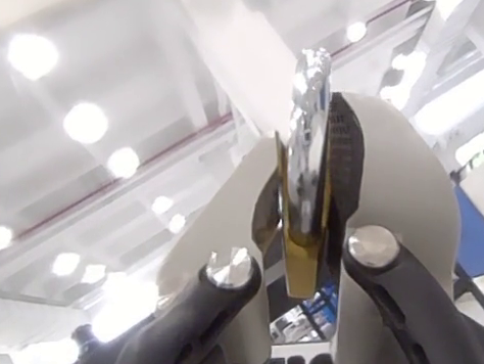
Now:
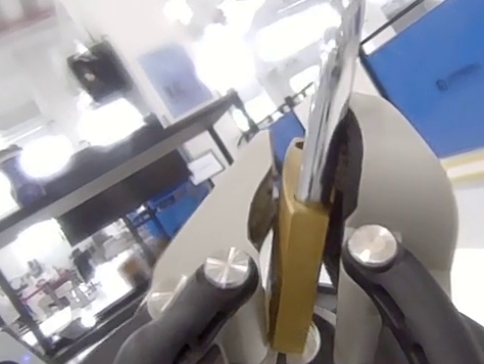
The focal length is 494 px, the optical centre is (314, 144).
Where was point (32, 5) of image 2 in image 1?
[214, 114]
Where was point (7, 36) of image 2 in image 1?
[196, 141]
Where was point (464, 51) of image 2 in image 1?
out of view
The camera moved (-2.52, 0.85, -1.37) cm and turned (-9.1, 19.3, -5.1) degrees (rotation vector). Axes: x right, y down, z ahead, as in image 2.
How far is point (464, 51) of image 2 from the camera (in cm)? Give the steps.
In image 1: out of view, so can't triangulate
Estimated depth ~ 308.2 cm
